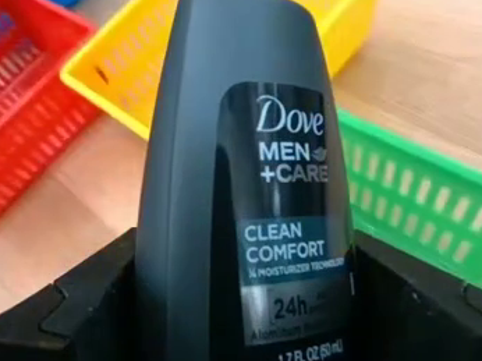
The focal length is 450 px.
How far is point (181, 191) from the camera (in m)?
0.075
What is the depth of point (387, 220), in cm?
20.7
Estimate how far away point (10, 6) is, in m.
0.327
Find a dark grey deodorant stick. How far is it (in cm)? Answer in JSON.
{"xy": [251, 194], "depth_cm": 7.3}
